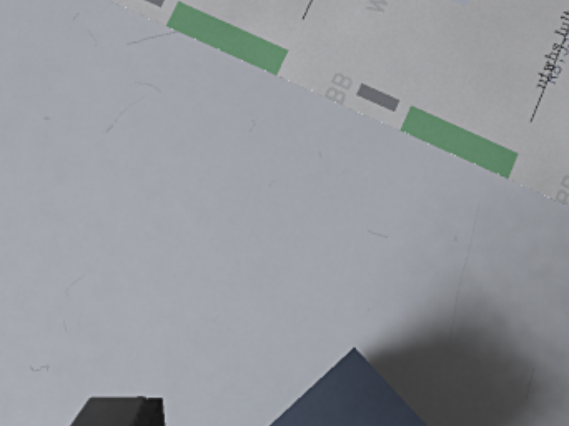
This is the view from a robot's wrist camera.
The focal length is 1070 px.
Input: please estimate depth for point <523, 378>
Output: The distance from the camera to point <523, 378> is 28cm.
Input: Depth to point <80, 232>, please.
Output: From the lens, point <80, 232> is about 29cm away.
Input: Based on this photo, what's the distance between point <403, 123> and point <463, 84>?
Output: Between point <403, 123> and point <463, 84>, the distance is 2cm.
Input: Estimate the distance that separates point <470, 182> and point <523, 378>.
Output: Point <470, 182> and point <523, 378> sit about 6cm from each other.
